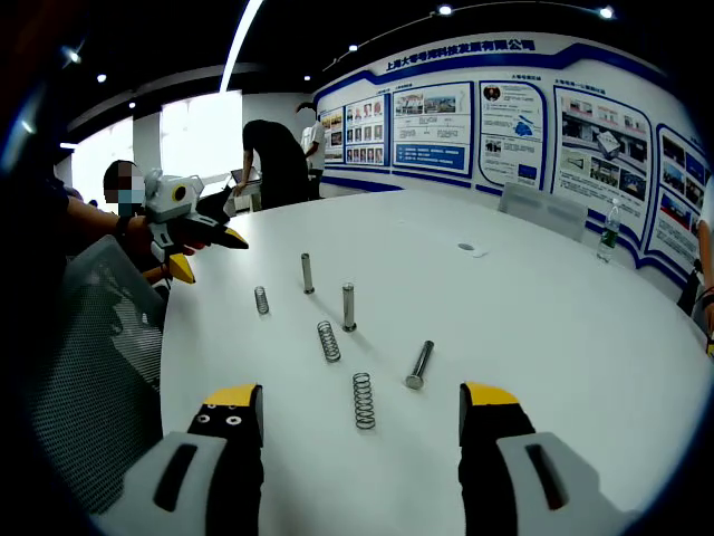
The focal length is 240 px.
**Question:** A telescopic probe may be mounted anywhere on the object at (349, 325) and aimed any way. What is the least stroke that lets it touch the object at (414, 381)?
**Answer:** 80 mm

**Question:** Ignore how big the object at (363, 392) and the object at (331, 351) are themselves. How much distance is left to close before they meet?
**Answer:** 29 mm

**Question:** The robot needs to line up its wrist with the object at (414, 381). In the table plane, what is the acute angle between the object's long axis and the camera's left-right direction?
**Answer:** 58 deg

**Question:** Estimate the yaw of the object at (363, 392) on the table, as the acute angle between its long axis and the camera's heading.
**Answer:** 4 deg

